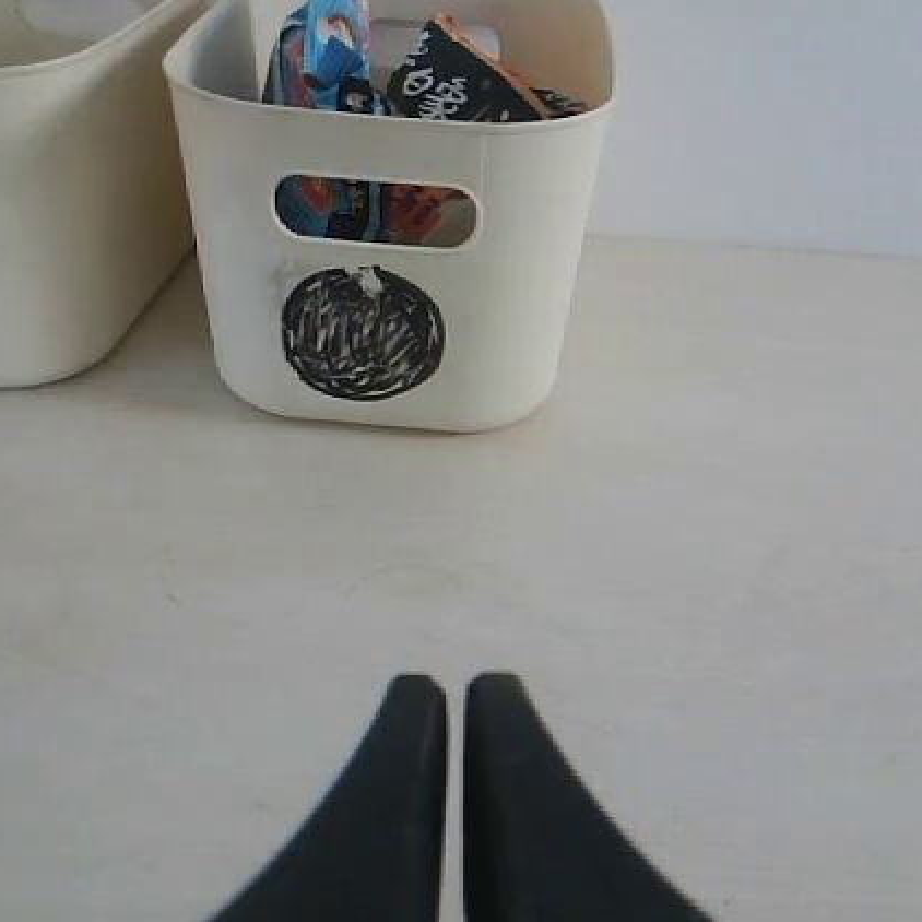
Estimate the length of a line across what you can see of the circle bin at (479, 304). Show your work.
True span ≈ 15.6 cm
Opposite edges: (193, 207), (588, 207)
Span in pixels = 588 - 193 = 395 px
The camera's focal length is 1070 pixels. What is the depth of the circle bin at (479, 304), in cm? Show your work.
Distance from the camera = focal length * true span / span in pixels = 1070 * 15.6 / 395 = 42.3 cm
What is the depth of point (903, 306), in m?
0.607
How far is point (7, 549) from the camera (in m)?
0.400
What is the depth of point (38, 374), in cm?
47.9
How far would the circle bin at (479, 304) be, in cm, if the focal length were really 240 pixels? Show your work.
Distance from the camera = focal length * true span / span in pixels = 240 * 15.6 / 395 = 9.5 cm
